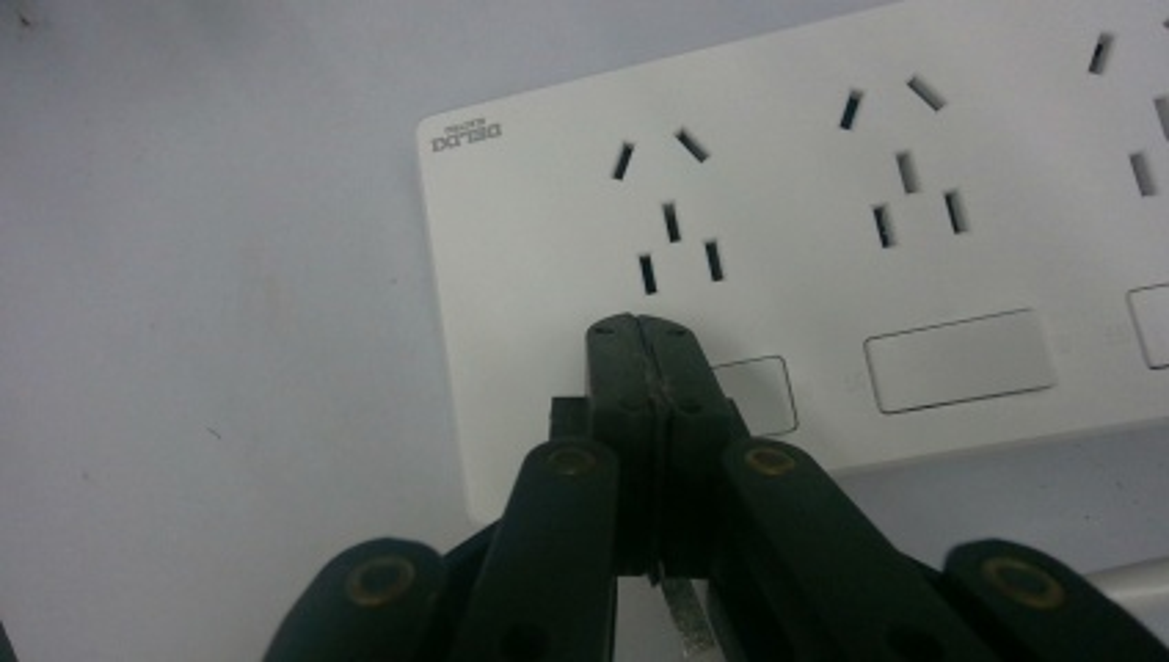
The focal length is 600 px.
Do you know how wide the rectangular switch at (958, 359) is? 0.5 inches
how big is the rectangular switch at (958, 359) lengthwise 1.2 inches
